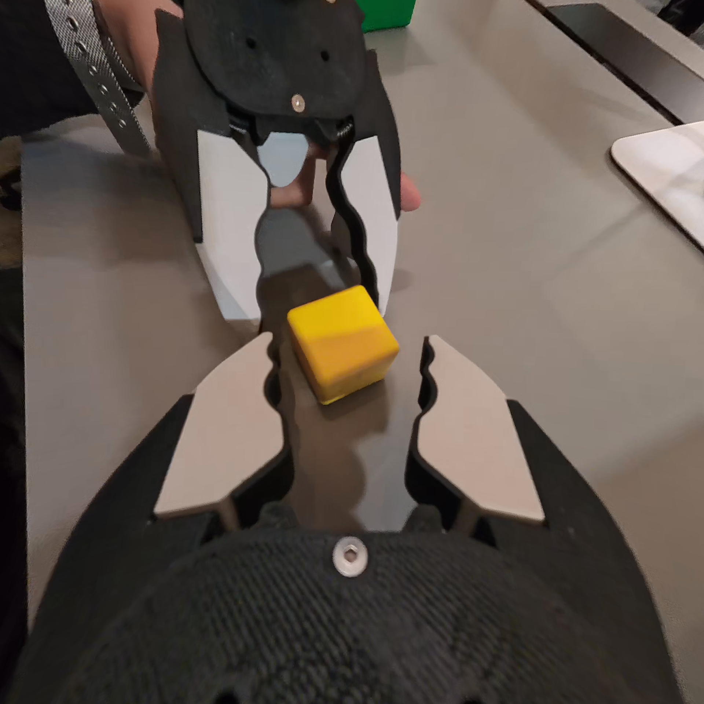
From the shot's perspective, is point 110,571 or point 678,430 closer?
point 110,571

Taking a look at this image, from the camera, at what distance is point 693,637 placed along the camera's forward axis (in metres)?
0.137

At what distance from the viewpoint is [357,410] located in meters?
0.166

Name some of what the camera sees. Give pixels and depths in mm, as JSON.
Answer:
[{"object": "metal watch strap", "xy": [103, 88], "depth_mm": 165}, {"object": "green bin", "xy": [384, 15], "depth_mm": 319}, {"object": "cube", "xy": [343, 343], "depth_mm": 135}]

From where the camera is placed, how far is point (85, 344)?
0.167m

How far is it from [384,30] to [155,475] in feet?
1.572

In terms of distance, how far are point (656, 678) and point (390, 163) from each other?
18.0cm

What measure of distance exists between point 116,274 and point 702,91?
0.625 metres

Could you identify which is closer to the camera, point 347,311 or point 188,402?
point 188,402

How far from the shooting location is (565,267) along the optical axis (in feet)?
0.719

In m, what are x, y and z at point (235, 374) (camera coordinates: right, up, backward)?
(-0.039, -0.007, -0.099)

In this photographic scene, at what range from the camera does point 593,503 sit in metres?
0.063

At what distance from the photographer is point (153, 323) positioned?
0.175 meters

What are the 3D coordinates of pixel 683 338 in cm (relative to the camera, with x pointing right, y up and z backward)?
(22.7, 0.9, -20.3)

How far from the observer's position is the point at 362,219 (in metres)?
0.151

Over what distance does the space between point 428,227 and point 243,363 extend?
7.20 inches

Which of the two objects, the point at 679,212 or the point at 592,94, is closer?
the point at 679,212

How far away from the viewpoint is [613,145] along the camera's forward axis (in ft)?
0.910
